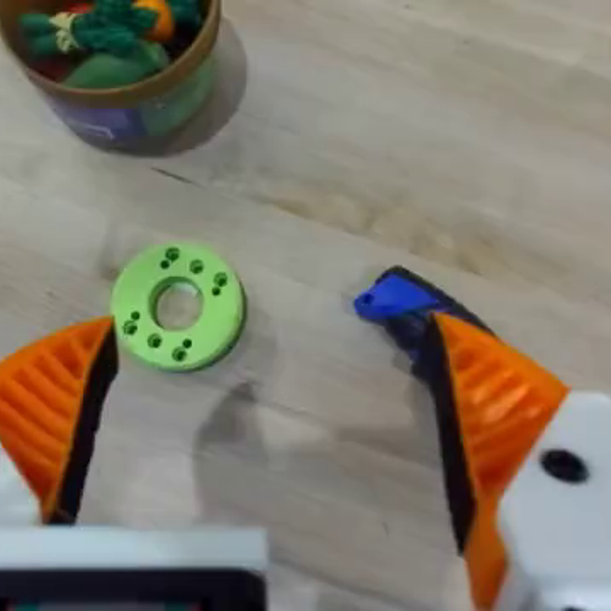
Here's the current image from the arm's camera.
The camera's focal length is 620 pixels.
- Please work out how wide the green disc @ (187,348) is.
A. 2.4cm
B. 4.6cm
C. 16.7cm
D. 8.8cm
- D. 8.8cm
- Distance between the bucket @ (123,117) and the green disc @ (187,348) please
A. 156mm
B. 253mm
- A. 156mm
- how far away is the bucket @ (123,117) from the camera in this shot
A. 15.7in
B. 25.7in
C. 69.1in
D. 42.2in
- A. 15.7in
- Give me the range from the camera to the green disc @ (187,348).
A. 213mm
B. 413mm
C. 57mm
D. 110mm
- B. 413mm
